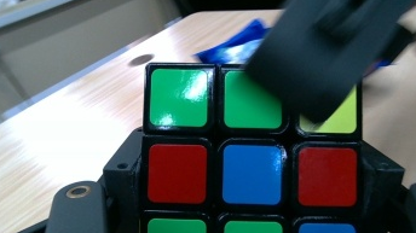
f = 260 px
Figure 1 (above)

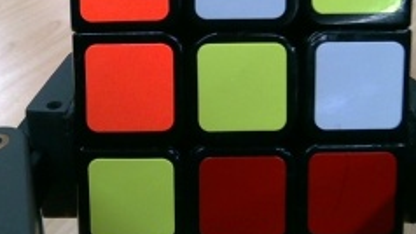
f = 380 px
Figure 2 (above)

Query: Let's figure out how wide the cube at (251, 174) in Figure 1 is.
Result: about 0.6 inches
